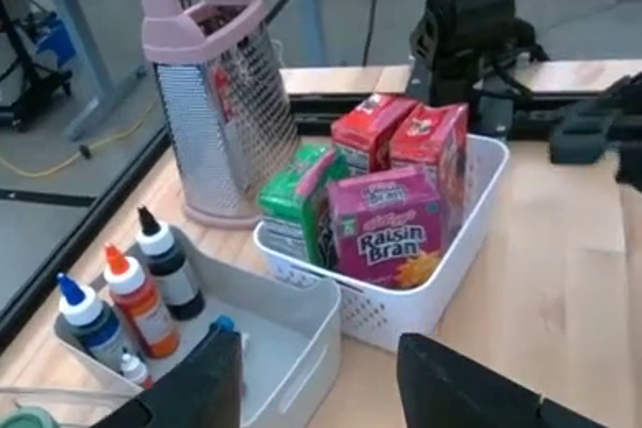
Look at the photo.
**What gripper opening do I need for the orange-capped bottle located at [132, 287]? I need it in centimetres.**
About 3.2 centimetres.

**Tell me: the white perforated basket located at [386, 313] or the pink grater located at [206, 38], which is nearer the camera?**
The white perforated basket.

